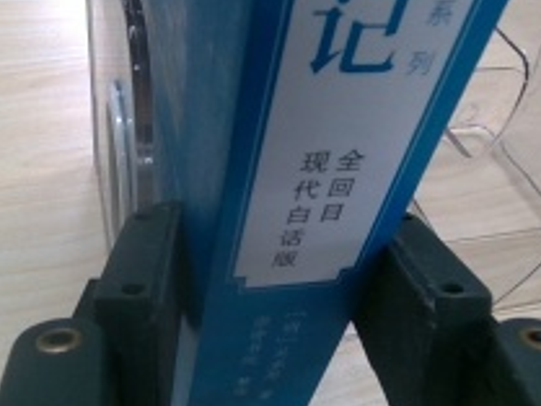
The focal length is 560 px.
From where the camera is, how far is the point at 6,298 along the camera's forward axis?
8.21 inches

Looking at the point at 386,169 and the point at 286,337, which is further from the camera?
the point at 286,337

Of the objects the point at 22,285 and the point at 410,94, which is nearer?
the point at 410,94

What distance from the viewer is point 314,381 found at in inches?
4.34

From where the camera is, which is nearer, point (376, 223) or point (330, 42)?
point (330, 42)

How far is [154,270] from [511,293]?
240 mm

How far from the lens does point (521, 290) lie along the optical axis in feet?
0.913

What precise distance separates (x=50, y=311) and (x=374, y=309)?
6.23 inches

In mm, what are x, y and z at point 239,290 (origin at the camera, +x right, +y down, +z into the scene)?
(-5, 13, 84)

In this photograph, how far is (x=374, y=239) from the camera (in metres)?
0.083

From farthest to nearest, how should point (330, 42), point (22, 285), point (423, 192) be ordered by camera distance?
point (423, 192) → point (22, 285) → point (330, 42)

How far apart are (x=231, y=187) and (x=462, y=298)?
0.033m

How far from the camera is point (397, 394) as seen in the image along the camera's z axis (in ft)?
0.278

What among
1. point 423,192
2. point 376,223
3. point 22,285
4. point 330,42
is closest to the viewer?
point 330,42

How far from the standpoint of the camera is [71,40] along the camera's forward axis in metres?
0.333

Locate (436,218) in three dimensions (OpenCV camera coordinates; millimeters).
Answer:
(85, 8, 300)

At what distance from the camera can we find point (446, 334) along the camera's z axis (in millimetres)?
76

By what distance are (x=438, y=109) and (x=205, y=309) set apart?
43 millimetres

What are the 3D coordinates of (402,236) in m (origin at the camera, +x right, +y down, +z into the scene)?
(0.020, 0.005, 0.088)

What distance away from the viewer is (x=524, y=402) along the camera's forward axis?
0.063 metres

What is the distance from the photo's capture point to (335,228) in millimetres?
79

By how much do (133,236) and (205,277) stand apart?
0.013 metres

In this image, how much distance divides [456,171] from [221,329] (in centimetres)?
27.0
